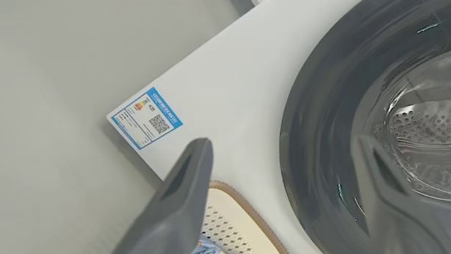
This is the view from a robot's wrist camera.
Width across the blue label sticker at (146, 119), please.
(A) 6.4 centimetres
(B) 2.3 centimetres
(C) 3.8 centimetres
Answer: (A)
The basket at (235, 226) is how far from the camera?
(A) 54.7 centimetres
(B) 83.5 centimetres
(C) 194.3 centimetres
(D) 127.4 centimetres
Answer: (A)
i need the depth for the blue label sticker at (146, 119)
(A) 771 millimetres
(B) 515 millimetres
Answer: (B)
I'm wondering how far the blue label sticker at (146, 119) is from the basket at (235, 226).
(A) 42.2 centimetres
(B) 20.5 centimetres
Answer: (B)
